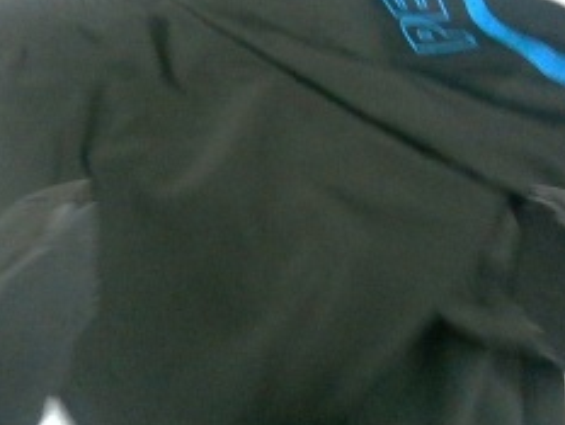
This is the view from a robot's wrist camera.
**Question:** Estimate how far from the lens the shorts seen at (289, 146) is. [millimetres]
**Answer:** 246 millimetres.

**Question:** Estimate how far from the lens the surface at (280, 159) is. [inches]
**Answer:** 9.5 inches.

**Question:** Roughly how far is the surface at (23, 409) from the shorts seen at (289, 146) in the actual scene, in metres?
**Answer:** 0.193 metres.

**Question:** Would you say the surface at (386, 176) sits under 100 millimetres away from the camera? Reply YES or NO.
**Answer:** NO.

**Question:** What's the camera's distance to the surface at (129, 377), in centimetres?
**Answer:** 17.7 centimetres.

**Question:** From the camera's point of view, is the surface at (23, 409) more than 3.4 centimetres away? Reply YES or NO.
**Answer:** YES.

